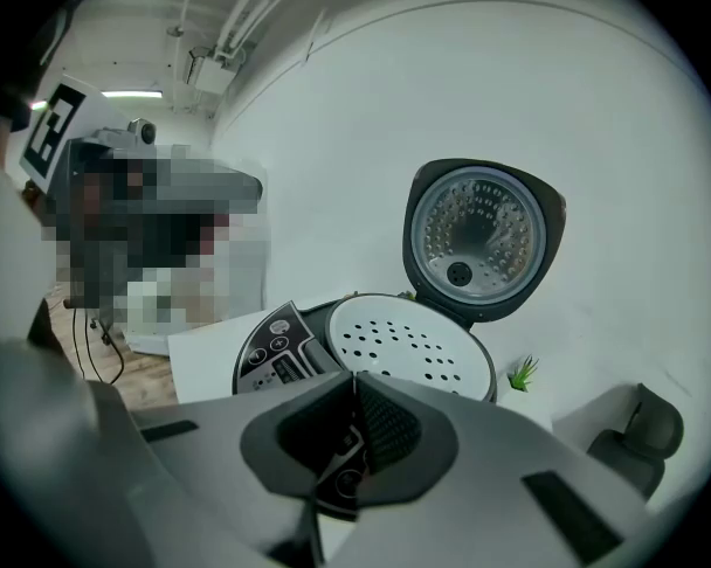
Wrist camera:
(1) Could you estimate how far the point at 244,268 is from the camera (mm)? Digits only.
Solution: 1136
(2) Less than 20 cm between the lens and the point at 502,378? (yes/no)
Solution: no
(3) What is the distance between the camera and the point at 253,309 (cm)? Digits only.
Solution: 127.7
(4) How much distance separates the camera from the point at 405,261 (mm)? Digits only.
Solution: 366
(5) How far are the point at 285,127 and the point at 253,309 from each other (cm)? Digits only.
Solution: 133.1
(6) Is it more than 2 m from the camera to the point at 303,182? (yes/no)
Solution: no
